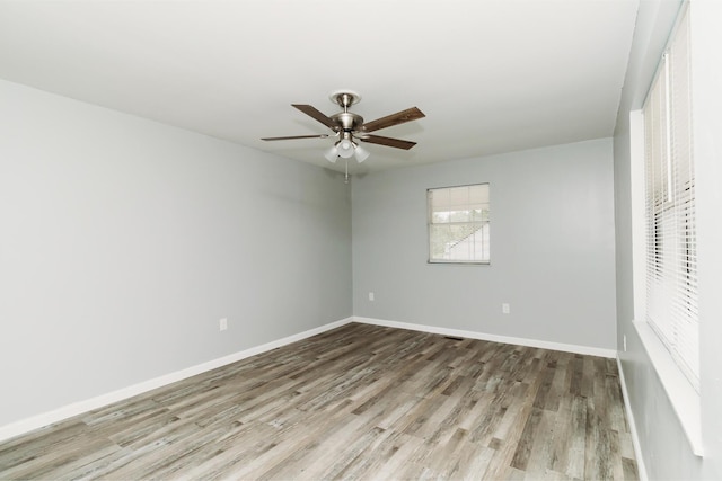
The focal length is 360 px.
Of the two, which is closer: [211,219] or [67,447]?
[67,447]

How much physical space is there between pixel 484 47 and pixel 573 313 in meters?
3.35

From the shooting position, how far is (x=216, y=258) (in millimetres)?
3799

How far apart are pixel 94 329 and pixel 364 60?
9.57ft

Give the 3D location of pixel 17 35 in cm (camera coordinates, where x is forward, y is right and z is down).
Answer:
(198, -190, -113)

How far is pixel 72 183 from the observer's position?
278cm

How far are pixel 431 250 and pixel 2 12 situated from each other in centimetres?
464

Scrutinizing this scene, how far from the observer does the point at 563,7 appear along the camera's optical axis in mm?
1756

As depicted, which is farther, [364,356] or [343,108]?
[364,356]

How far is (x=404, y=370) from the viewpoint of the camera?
3643mm

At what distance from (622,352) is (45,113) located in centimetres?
509

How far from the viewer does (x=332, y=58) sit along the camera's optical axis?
221cm

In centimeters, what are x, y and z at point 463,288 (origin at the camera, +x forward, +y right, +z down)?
(490, 139, 66)

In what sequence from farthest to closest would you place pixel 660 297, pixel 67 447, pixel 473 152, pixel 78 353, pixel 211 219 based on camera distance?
1. pixel 473 152
2. pixel 211 219
3. pixel 78 353
4. pixel 67 447
5. pixel 660 297

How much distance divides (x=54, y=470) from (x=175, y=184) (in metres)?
2.33

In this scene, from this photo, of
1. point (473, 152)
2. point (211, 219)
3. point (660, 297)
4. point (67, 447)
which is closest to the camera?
point (660, 297)

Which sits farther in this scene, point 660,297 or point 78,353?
point 78,353

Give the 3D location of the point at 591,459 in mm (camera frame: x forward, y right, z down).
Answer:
(2131, 1371, 1300)

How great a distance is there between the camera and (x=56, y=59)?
87.4 inches

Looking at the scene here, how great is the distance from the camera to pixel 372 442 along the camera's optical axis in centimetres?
233

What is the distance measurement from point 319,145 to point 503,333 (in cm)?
328

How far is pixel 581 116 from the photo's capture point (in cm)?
328

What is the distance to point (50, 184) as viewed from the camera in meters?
2.67
